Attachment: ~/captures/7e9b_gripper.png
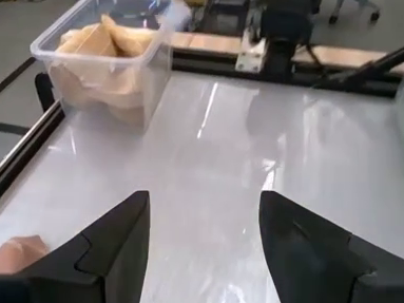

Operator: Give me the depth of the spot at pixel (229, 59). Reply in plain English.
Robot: I'd estimate 74.2 cm.
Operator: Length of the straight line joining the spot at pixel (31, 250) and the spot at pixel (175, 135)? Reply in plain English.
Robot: They're about 28.9 cm apart.
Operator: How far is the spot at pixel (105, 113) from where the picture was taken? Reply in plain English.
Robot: 57.3 cm from the camera.
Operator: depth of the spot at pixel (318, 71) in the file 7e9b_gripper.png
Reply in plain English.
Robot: The camera is 70.4 cm from the spot at pixel (318, 71) in the file 7e9b_gripper.png.
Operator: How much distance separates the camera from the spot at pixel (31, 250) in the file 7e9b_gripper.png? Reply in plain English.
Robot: It's about 38.1 cm away.
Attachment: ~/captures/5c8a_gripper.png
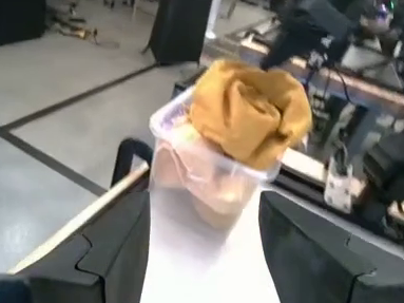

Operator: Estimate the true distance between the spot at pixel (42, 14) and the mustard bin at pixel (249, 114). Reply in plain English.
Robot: Close to 355.2 cm.
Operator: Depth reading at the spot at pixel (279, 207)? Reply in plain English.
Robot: I'd say 9.4 cm.
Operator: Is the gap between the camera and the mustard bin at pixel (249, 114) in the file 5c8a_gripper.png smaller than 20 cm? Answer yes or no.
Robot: No
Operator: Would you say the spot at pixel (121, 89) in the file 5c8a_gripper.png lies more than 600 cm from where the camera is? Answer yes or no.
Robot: No
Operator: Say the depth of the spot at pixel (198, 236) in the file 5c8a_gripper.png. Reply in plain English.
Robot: I'd say 53.0 cm.
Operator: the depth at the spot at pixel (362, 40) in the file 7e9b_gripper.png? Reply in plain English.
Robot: 272.2 cm or so.
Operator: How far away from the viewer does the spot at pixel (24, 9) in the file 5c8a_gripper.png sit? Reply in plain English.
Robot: It's 309.0 cm away.
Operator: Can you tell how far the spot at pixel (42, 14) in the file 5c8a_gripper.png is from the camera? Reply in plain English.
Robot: I'd estimate 329.6 cm.
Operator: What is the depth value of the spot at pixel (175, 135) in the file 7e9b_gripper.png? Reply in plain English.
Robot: Somewhere near 58.1 cm.
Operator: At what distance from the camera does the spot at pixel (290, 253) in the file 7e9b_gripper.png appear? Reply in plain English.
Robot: About 8.6 cm.
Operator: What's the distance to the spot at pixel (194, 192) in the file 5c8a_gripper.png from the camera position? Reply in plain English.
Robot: Close to 50.6 cm.
